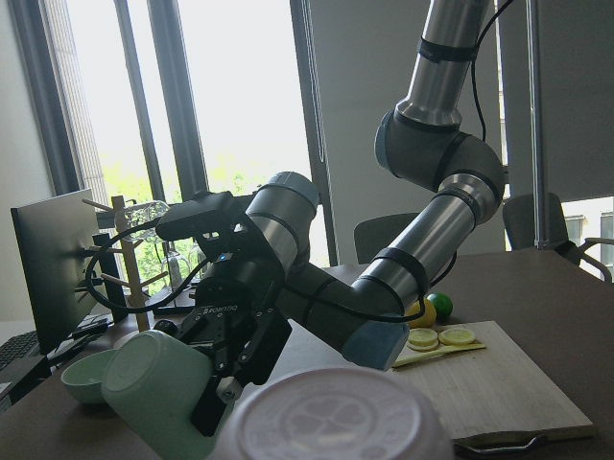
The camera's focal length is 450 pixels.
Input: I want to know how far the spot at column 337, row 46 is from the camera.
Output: 2.415 metres
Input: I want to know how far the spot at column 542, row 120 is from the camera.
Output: 1.232 metres
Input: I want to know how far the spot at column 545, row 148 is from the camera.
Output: 1.255 metres
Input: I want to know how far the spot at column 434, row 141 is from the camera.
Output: 0.703 metres
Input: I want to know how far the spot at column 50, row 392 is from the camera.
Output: 0.854 metres
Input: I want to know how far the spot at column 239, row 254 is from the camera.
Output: 0.473 metres
